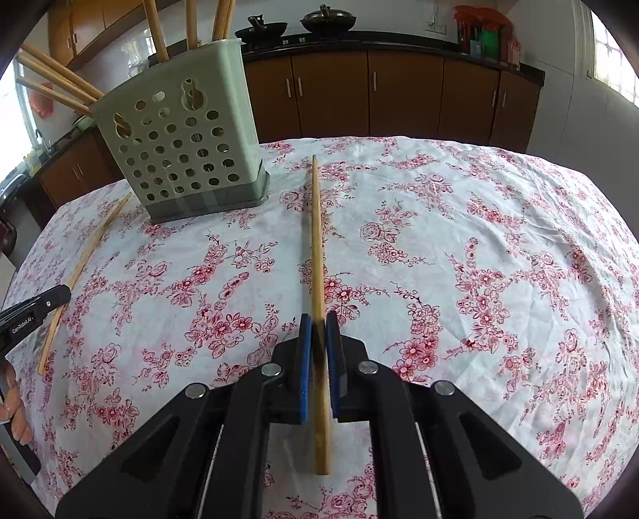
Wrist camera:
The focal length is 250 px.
**Question:** Calculate the distance from the spot at <371, 389> to the spot at <271, 352>.
A. 14 cm
B. 6 cm
**Answer:** B.

**Question:** What's the camera depth reading for the spot at <201, 65>?
A. 10 cm
B. 16 cm
**Answer:** A.

**Question:** Distance, the spot at <201, 65> to the spot at <356, 257>?
A. 16 cm
B. 8 cm
**Answer:** A.

**Question:** The spot at <356, 257> closer than 38 cm to the lens?
A. No
B. Yes
**Answer:** B.

**Question:** The spot at <271, 352> — depth?
A. 22 cm
B. 12 cm
**Answer:** B.

**Question:** depth of the spot at <528, 276>
A. 13 cm
B. 28 cm
**Answer:** A.

